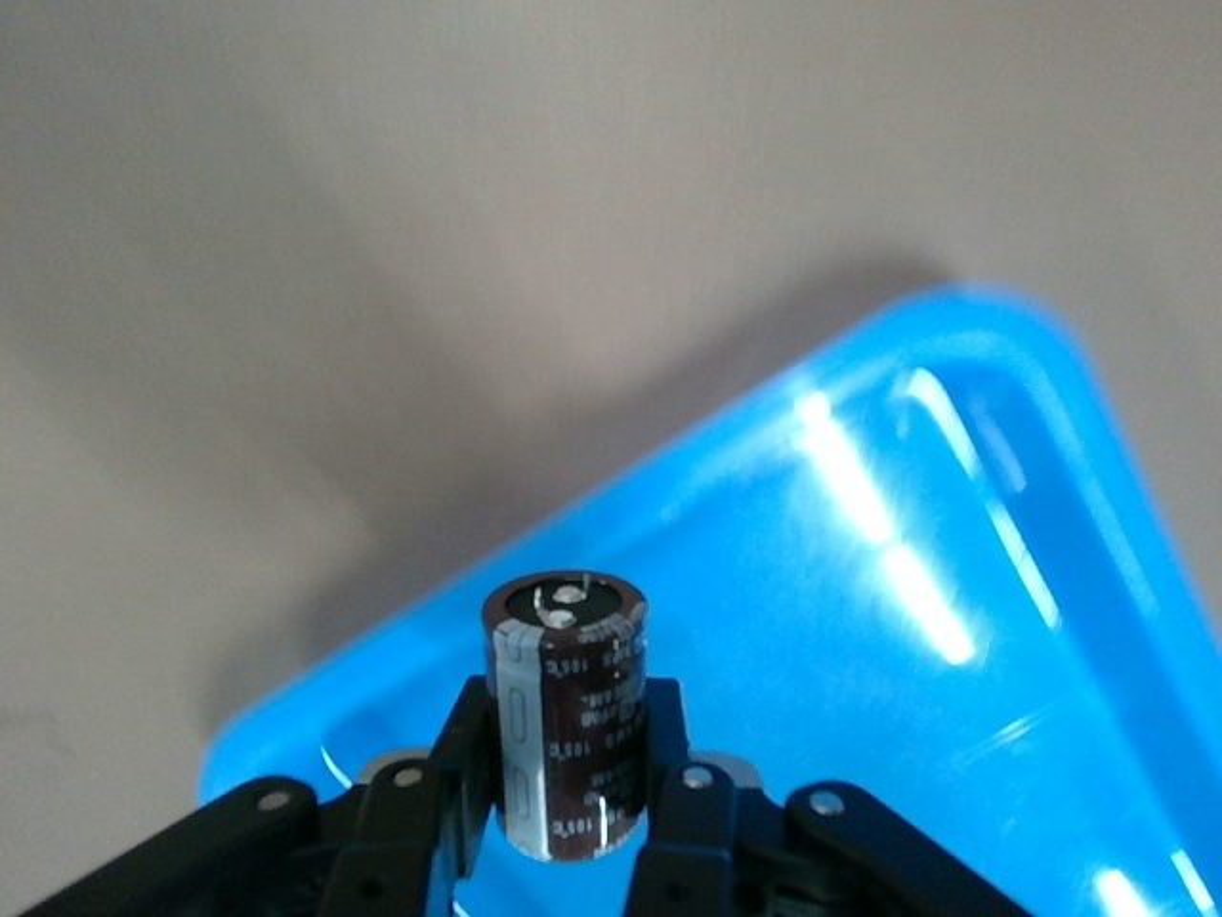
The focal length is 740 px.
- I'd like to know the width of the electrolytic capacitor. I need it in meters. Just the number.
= 0.026
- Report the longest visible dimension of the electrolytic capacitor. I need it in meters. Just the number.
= 0.051
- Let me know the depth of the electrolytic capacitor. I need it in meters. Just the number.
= 0.122
